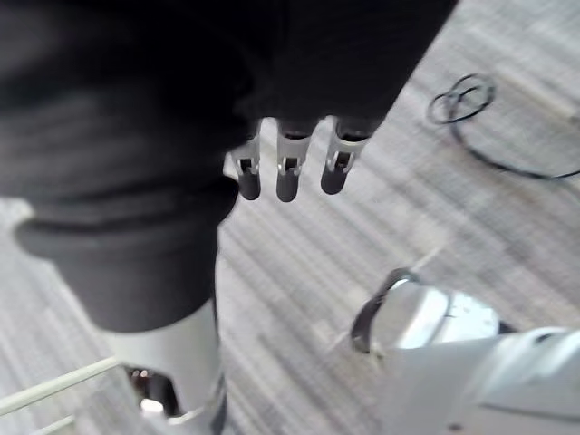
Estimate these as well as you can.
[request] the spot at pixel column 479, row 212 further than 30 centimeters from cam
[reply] yes
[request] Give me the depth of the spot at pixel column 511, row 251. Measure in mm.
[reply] 482 millimeters.
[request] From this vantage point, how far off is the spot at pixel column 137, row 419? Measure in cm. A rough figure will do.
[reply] The depth is 73 centimeters.
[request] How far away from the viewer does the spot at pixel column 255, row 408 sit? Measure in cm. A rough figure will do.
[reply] Close to 61 centimeters.
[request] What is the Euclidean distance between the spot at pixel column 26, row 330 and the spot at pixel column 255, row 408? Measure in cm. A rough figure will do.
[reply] Straight line: 88 centimeters.
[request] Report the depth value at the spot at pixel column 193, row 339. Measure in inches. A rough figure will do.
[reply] About 3 inches.
